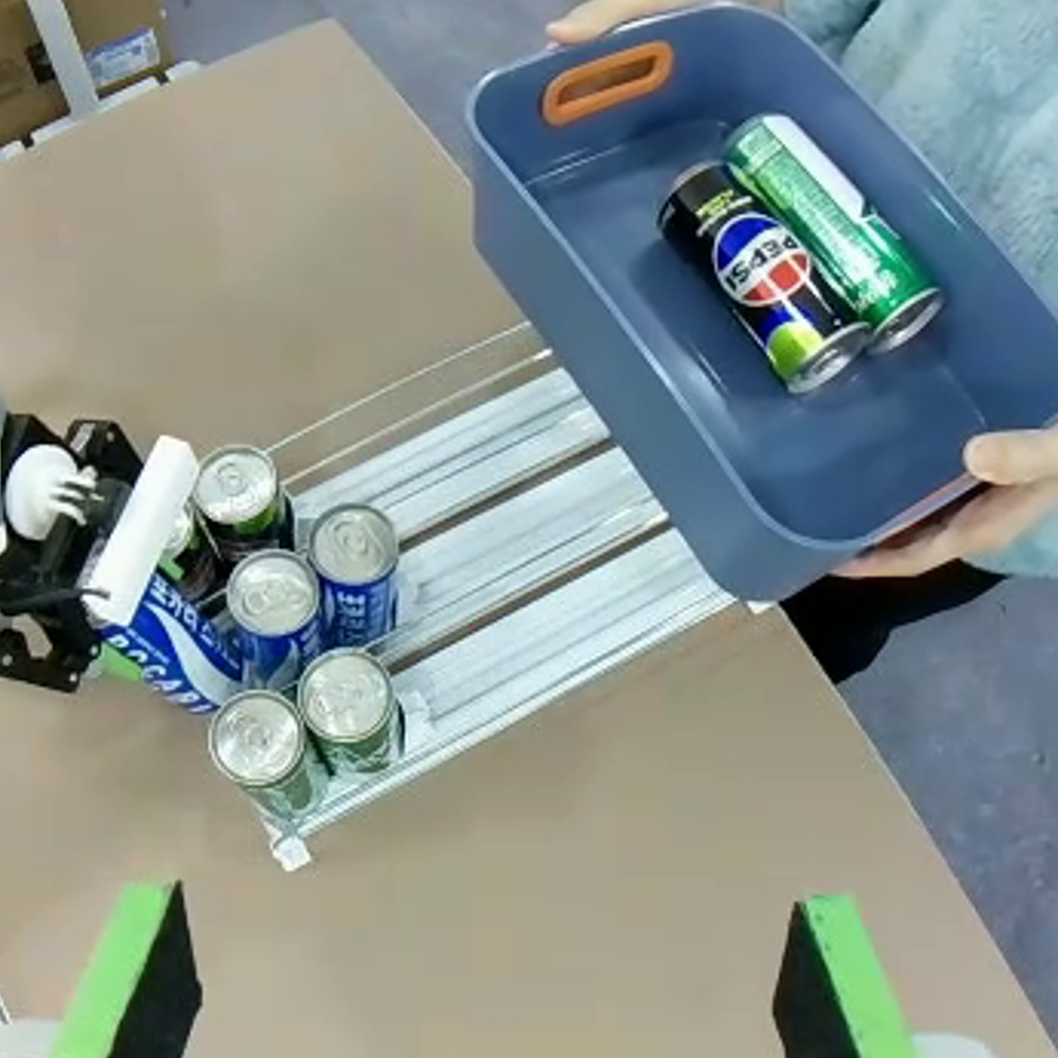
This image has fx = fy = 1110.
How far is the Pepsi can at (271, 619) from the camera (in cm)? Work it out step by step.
Real span: about 4.4 cm
Edge pixels: (238, 622), (318, 616)
Span in pixels = sqrt((318 - 238)^2 + (622 - 616)^2) = 80 px
Depth = focal length * real span / span in pixels = 1110 * 4.4 / 80 = 61.0 cm
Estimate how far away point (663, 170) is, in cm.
59.7
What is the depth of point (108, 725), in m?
0.725
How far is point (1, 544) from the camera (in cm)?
39.4
